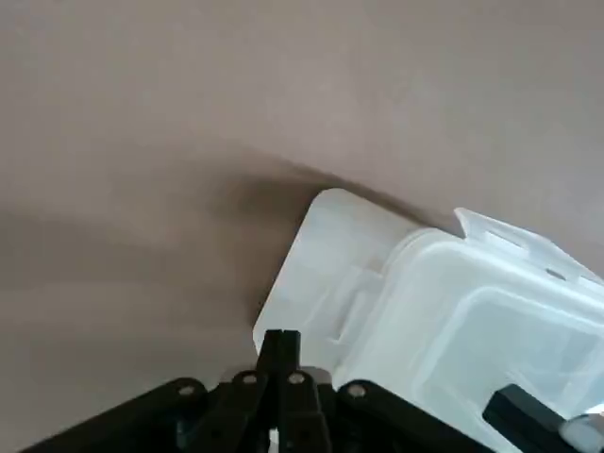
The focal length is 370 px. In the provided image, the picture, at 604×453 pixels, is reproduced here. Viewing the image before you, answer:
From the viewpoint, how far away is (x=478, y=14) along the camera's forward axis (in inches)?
9.79

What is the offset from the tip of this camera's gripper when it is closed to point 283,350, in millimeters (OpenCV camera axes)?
(1, -8, -25)

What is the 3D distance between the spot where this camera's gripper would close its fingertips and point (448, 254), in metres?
0.082

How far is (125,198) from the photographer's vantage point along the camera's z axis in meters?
0.209

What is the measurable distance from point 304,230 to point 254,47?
114mm

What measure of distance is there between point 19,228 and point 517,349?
0.899ft

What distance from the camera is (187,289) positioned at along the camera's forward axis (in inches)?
9.62

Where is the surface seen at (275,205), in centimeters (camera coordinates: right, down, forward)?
(-1.9, -1.8, 24.5)

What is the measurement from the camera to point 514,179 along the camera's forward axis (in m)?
0.322

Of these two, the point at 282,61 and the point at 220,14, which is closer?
the point at 220,14

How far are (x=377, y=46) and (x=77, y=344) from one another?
269 mm

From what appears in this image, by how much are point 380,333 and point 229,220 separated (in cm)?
12.5

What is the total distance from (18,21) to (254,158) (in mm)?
127

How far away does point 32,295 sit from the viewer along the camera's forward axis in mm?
210

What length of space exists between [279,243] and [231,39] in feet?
0.427

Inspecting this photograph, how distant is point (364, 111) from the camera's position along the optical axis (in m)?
0.244

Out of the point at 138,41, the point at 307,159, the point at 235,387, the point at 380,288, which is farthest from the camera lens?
the point at 307,159

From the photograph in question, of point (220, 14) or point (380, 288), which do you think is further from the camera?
point (220, 14)

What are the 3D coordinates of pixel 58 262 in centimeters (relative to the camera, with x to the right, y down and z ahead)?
(-14.1, 1.8, 20.8)

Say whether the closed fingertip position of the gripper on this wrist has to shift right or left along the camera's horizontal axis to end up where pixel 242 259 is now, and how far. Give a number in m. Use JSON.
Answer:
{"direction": "left", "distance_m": 0.034}

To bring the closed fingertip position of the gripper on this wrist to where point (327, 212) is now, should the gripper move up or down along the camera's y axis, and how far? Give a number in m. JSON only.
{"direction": "up", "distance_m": 0.062}

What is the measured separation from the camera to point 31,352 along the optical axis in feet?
0.727

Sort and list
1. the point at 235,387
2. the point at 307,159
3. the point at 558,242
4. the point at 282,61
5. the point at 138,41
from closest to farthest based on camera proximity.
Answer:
the point at 235,387
the point at 138,41
the point at 282,61
the point at 307,159
the point at 558,242

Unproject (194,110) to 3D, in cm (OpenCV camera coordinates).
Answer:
(-6.1, -6.8, 20.6)

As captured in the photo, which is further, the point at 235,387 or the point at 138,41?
the point at 138,41

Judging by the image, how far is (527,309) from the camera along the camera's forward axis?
0.569ft

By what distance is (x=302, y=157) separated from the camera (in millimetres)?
240
